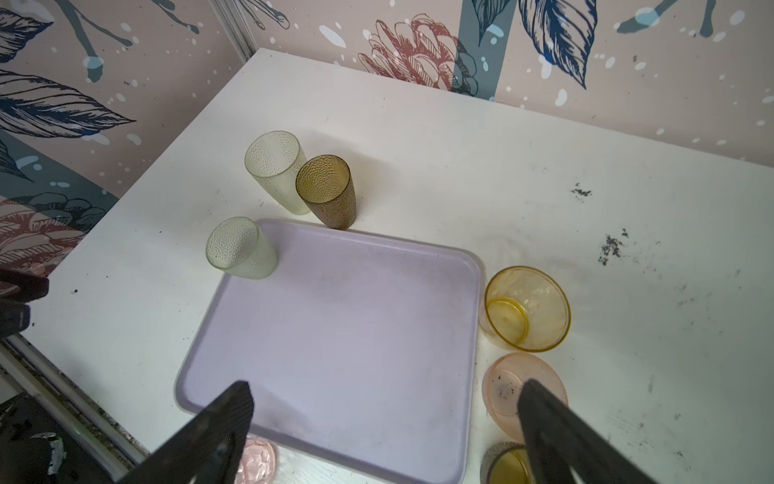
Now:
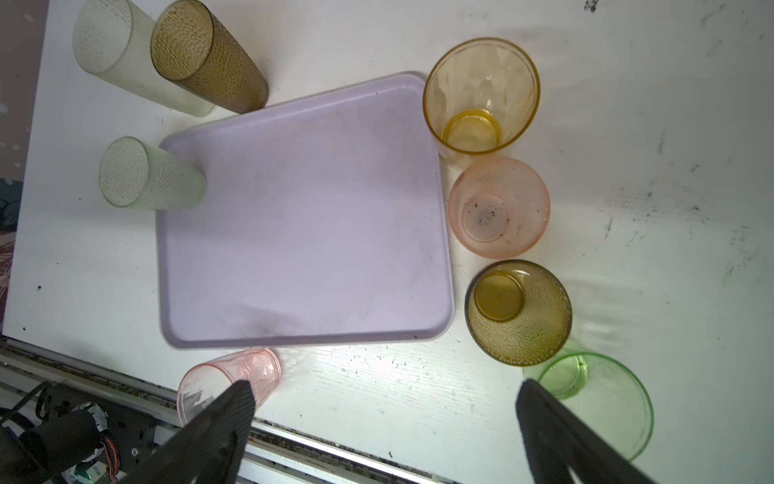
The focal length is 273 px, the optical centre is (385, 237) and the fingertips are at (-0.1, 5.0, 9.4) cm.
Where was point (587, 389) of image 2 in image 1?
out of view
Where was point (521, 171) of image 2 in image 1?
[547, 373]
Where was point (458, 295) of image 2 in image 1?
[470, 458]
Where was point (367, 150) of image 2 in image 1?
[419, 295]
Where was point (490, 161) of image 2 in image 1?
[525, 355]
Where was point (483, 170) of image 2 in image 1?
[516, 357]
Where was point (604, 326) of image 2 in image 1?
out of view
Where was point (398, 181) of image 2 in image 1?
[438, 330]
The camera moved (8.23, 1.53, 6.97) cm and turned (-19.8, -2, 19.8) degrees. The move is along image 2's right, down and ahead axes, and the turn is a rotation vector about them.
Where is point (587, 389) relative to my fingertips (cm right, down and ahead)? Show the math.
Same point in image 1: out of view, so can't triangulate
Depth ~ 25.3 cm
Right of the camera ~ 18.8 cm
Down from the camera ~ 13.2 cm
From the fingertips = (right, down, depth) - fingertips = (18.8, 13.2, 25.3) - (-0.1, 5.0, 9.4) = (18.9, 8.2, 15.9) cm
Would the fingertips close on that exact spot? no
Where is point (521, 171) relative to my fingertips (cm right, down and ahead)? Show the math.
Same point in image 1: (547, 373)
Lens distortion: small
Without the rotation = (547, 373) rotated by (19.8, 2, -19.8) degrees = (568, 213)
Disparity in x = 568 - 521 = 47 px
Pixels from centre = 568 - 385 = 183 px
Depth = (focal length * move right - pixels from centre * move ahead) / disparity = (273 * 8.23 - 183 * 6.97) / 47 = (2246.79 - 1275.51) / 47 = 971.28 / 47 = 20.7 cm
Right of the camera ~ 10.3 cm
Down from the camera ~ -4.7 cm
From the fingertips = (right, down, depth) - fingertips = (10.3, -4.7, 20.7) - (-0.1, 5.0, 9.4) = (10.4, -9.7, 11.3) cm
Would the fingertips close on that exact spot? no
